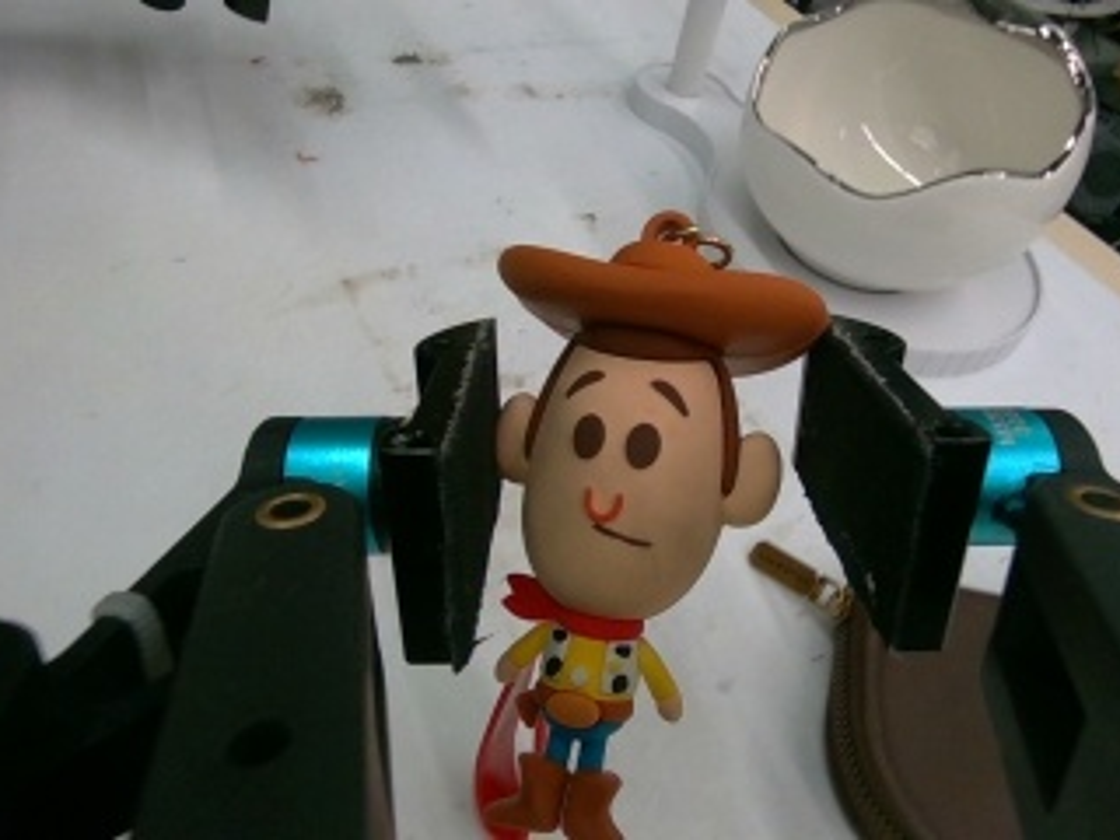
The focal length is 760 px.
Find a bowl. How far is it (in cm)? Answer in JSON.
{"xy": [908, 141], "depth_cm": 35.9}
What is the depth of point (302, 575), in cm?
6.3
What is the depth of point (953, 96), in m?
0.338
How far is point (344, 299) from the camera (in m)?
0.299
